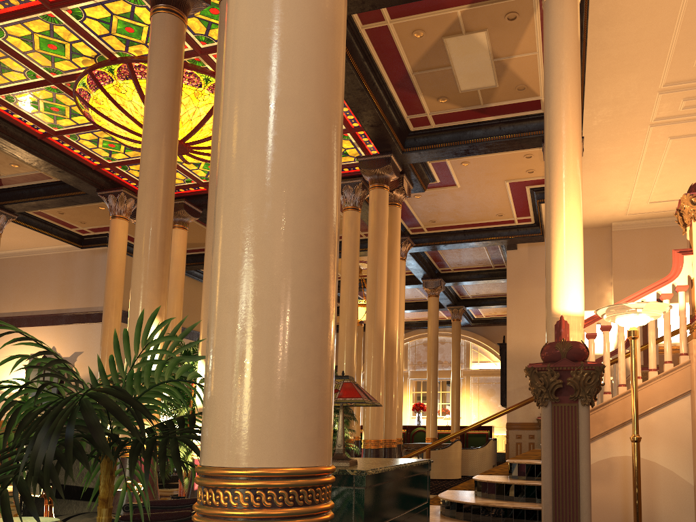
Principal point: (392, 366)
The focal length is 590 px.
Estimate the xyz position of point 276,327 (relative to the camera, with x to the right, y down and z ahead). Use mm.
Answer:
(-298, -98, 1488)

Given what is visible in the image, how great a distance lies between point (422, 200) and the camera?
13.2 meters

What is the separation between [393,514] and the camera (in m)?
2.85

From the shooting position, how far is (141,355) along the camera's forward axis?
1.90 metres

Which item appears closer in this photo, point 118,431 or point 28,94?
point 118,431

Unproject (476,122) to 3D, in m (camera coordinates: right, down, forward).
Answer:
(1.30, -4.06, 9.84)

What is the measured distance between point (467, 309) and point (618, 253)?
10.0 metres

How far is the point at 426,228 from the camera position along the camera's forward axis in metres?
14.9

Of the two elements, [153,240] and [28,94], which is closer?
[153,240]

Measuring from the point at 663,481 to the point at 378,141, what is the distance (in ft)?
23.8

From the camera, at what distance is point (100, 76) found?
8382mm

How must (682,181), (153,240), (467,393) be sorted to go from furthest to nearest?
(467,393) > (682,181) > (153,240)

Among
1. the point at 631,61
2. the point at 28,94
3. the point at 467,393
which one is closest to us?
the point at 631,61

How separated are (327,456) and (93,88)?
9.26 m

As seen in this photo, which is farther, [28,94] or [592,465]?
[28,94]

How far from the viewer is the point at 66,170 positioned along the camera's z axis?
11.2 metres

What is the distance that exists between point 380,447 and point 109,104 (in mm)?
6761

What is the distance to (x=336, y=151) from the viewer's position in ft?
5.45

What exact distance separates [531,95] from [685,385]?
5.85 meters

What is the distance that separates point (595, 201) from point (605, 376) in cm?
930

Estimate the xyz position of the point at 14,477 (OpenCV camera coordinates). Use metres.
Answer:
(-0.95, 0.28, 1.48)

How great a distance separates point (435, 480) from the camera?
43.4ft

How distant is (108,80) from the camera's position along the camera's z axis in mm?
8395
